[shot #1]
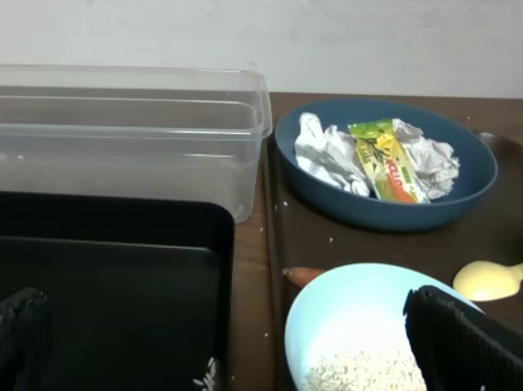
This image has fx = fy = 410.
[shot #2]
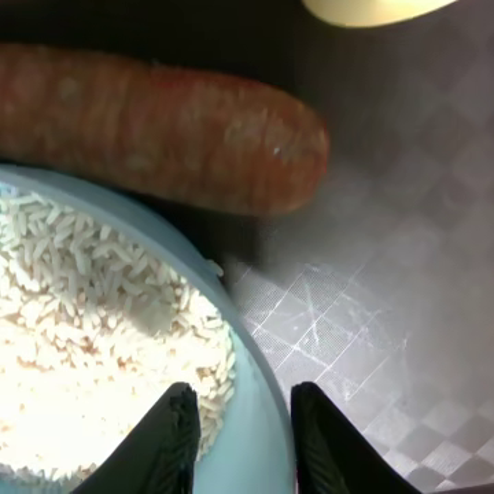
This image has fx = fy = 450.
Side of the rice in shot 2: left.
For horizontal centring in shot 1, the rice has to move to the left.
